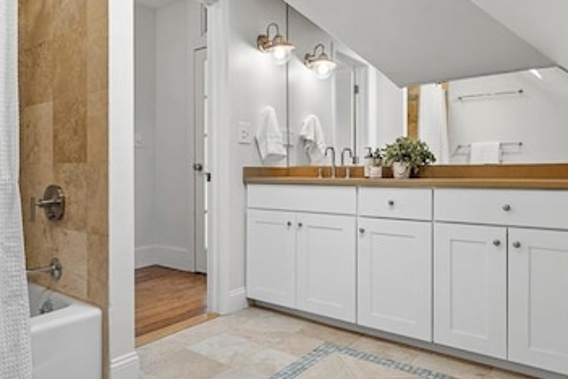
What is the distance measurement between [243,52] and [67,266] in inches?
66.5

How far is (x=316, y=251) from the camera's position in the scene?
2.54m

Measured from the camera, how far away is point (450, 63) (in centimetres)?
253

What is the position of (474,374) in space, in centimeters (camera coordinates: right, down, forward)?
(79, 78, 209)

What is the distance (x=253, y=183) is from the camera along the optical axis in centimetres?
279

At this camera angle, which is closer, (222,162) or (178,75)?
(222,162)

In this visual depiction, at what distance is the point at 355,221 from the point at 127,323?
127 cm

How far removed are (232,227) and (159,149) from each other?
1.62 m

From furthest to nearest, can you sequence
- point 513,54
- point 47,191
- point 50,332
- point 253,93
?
point 253,93
point 513,54
point 47,191
point 50,332

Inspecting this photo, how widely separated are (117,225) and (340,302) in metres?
1.31

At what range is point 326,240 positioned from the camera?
8.23ft

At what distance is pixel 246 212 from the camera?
9.24 ft

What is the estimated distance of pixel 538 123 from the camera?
241 cm

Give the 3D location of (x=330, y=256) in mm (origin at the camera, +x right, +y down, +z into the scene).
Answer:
(232, 360, 2496)

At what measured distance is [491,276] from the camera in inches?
82.4

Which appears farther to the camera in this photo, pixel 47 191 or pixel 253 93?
pixel 253 93

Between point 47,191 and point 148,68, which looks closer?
point 47,191

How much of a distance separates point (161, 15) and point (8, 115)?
301 centimetres

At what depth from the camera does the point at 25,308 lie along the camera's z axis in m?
1.33

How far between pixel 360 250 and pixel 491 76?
1.15 meters

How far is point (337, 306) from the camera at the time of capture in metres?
2.48

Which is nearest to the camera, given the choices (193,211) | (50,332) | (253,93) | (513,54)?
(50,332)

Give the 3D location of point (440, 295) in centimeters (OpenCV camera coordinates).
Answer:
(69, 48, 220)
